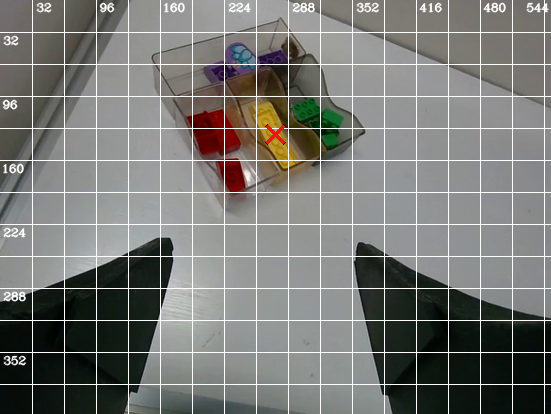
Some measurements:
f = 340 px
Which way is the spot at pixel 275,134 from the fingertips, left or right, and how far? 0.4cm to the right
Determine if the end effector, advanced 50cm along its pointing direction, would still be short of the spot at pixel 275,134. no
